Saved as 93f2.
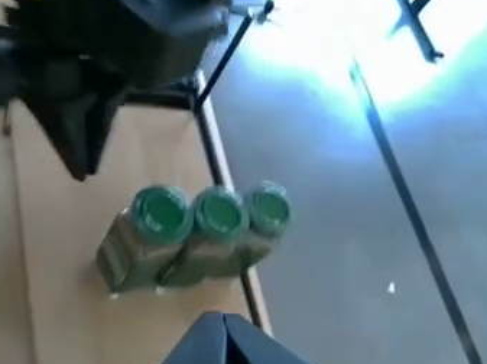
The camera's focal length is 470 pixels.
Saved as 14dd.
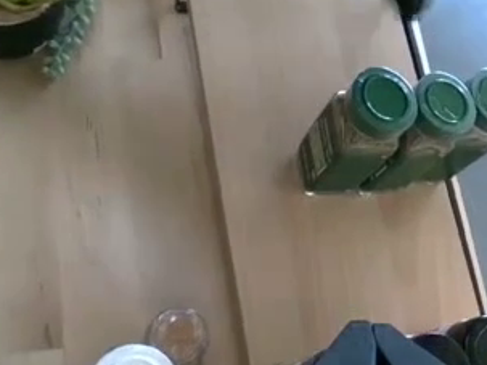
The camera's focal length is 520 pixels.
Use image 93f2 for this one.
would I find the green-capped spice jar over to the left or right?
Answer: left
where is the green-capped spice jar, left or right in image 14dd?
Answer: right
